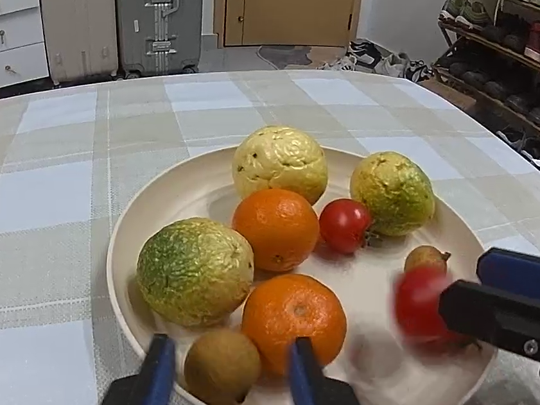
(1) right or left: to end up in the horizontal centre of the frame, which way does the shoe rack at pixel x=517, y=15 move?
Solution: left
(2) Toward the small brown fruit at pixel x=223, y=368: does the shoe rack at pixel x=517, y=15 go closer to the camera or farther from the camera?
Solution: closer
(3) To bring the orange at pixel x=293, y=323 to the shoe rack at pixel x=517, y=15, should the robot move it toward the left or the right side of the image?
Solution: right
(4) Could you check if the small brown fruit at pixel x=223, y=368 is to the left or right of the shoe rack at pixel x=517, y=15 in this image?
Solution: left
